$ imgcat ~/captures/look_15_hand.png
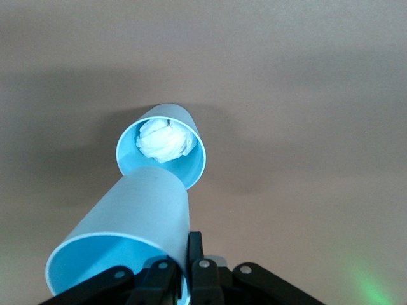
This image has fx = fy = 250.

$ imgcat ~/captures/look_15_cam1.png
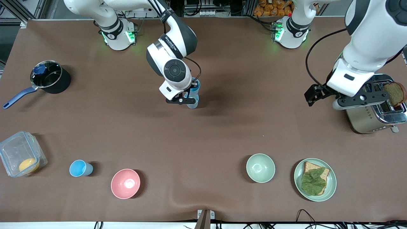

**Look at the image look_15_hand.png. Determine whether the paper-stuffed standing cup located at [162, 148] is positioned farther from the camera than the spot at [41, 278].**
no

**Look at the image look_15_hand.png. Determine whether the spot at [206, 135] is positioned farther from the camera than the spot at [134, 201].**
yes

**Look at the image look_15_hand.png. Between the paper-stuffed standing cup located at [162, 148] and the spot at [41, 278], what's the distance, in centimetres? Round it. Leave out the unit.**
33

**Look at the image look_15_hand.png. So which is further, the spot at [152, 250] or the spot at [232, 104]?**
spot at [232, 104]

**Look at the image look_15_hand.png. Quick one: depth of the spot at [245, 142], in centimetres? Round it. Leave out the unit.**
29

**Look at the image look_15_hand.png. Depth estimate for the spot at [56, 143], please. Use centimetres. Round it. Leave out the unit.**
29

